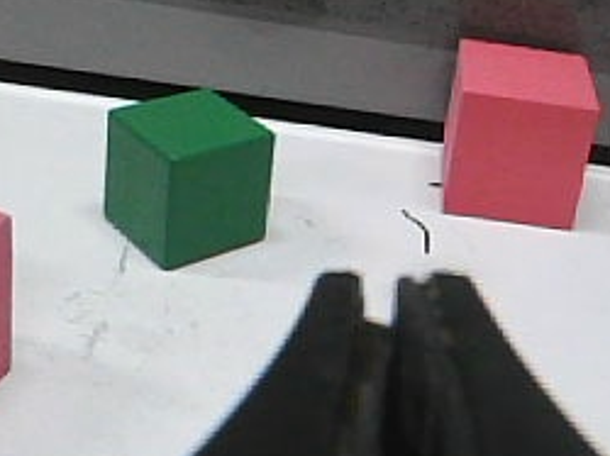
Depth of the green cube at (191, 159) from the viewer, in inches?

Approximately 17.5 inches

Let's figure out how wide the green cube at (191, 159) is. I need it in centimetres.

Approximately 6.4 centimetres

